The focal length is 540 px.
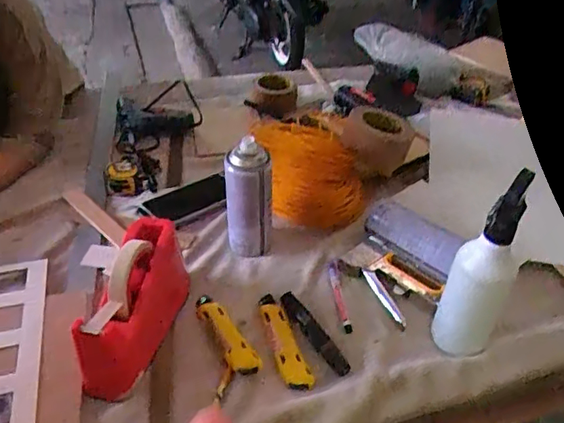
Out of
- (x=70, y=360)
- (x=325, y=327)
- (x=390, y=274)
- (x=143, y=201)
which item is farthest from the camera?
(x=143, y=201)

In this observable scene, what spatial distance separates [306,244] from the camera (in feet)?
2.662

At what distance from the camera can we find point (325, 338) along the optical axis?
66.9cm

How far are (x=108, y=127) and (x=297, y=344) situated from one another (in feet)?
2.188

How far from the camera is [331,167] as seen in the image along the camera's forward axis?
853 mm

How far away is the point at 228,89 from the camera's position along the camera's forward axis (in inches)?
46.10

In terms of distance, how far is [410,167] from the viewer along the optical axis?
936mm

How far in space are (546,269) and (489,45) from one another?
90.1 centimetres

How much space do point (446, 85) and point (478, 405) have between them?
0.822 meters

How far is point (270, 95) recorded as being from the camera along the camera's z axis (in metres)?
1.092

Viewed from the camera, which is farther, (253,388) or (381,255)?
(381,255)

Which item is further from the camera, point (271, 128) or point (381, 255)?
point (271, 128)

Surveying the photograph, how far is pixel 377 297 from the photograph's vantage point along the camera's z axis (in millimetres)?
743

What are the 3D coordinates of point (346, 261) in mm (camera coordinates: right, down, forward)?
(94, 73, 785)

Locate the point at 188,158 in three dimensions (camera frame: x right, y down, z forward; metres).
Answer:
(-0.178, -0.100, 1.019)

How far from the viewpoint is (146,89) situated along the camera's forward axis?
3.545ft

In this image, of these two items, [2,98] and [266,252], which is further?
[2,98]

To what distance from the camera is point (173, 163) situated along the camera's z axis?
1.015 meters

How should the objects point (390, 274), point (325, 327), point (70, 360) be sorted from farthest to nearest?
point (390, 274) → point (325, 327) → point (70, 360)

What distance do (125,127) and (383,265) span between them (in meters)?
0.546

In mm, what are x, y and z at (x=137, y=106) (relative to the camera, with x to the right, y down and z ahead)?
(-293, -213, 1090)

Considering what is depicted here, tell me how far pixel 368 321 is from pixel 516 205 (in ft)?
0.823

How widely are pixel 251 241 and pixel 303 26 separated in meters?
2.284
